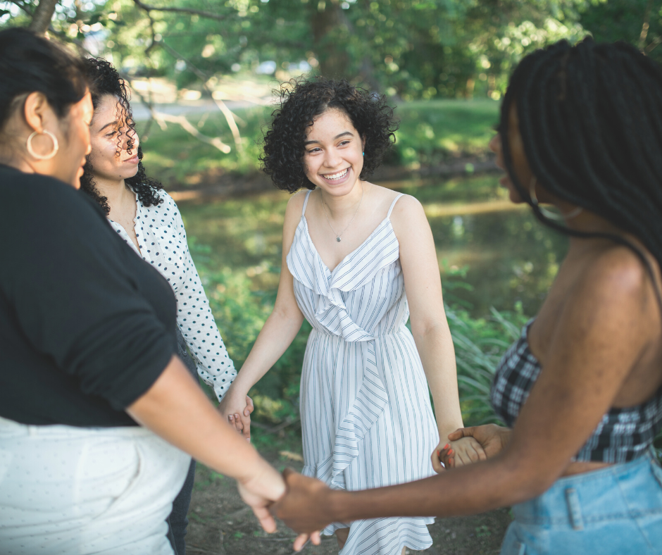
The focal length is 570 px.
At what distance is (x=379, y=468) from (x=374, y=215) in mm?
1041

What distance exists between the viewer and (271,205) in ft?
46.1

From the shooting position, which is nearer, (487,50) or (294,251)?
(294,251)

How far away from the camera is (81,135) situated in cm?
136

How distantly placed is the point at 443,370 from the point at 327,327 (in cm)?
54

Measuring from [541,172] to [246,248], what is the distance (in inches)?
366

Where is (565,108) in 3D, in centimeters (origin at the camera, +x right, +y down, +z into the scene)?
(48, -35, 119)

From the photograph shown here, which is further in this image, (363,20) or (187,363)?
(363,20)

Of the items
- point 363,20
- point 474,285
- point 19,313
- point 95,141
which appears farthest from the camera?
point 363,20

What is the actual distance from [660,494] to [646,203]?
64 cm

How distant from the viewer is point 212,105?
22062 millimetres

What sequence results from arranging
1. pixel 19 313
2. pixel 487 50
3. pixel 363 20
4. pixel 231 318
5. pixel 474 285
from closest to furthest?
1. pixel 19 313
2. pixel 231 318
3. pixel 474 285
4. pixel 363 20
5. pixel 487 50

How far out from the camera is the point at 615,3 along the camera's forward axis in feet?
54.7

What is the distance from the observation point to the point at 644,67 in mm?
1236

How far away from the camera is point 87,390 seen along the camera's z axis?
3.94ft

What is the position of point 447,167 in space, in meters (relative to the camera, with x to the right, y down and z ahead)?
(3.42, -3.24, 16.88)

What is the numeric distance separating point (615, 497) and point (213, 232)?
10923mm

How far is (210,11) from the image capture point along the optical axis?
16.6 feet

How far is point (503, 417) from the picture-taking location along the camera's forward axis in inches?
56.8

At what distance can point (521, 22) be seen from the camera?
43.1 feet

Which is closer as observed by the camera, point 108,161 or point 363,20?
point 108,161

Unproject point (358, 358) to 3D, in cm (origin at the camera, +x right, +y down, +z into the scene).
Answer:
(11, 34, 240)

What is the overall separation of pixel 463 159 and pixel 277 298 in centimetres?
1554
